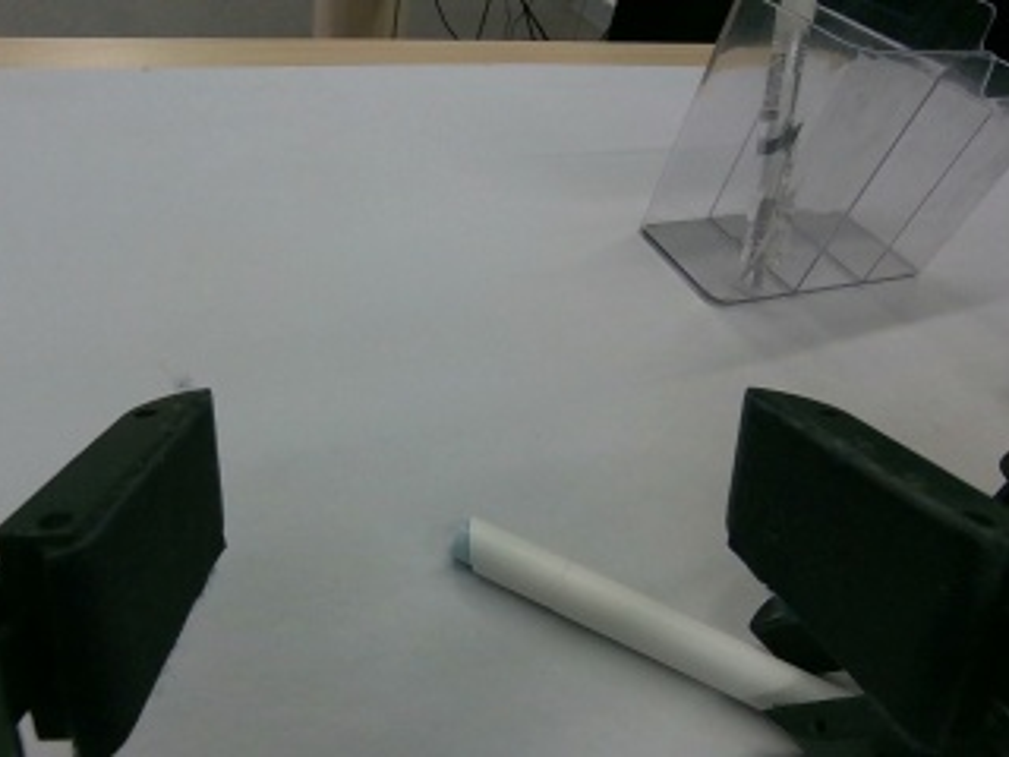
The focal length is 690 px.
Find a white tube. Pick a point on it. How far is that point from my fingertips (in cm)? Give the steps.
Where the fingertips would meet: at (480, 424), depth ≈ 11.4 cm
White tube: at (651, 629), depth ≈ 16.2 cm
Forward = object depth - fingertip depth = 16.2 - 11.4 = 4.8 cm
Right of the fingertips ≈ 4.5 cm
Down from the fingertips ≈ 5.2 cm
Total distance = √(forward² + right² + down²) = √(4.8² + 4.5² + 5.2²) = 8.4 cm
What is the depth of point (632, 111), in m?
0.411
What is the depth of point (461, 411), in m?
0.215
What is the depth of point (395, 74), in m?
0.398
